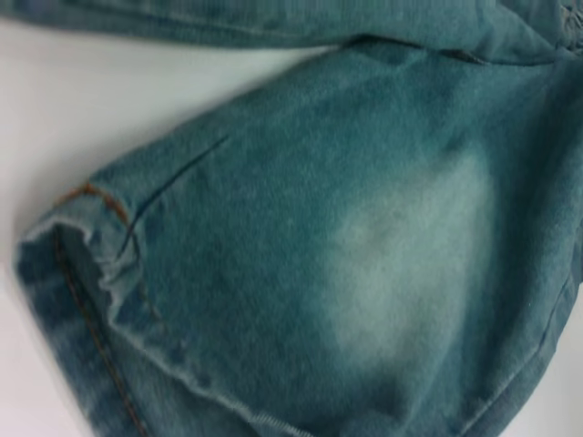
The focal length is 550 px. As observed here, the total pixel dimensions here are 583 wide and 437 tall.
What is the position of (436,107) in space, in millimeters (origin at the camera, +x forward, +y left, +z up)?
(307, -83, 63)

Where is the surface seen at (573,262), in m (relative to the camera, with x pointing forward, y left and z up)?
(0.362, -0.186, -0.026)

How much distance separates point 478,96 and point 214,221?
0.199 meters

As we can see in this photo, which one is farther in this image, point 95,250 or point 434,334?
point 434,334

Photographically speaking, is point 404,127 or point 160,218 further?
point 404,127

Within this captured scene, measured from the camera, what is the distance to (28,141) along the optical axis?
6.51 inches

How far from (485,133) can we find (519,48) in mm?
61

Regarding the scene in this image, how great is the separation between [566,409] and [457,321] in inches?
5.31

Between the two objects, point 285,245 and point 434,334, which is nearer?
point 285,245

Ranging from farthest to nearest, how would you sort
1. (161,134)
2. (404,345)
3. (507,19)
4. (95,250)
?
(507,19), (404,345), (161,134), (95,250)

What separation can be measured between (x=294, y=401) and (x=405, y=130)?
0.498 feet

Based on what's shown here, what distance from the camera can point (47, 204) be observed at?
0.544ft

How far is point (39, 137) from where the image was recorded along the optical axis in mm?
168

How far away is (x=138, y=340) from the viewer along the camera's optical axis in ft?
0.573

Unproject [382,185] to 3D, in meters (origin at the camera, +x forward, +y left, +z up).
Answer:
(0.272, -0.047, 0.018)

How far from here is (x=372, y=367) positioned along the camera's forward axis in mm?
244

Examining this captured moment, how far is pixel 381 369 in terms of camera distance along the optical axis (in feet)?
0.811

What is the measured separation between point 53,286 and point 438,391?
19.4 cm

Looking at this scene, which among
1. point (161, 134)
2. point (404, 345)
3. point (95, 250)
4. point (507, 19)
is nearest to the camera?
point (95, 250)

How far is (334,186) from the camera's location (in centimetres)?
25.0

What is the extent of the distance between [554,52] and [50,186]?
1.196 ft

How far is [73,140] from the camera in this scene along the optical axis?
0.174 meters

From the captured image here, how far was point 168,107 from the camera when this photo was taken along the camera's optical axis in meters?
0.201
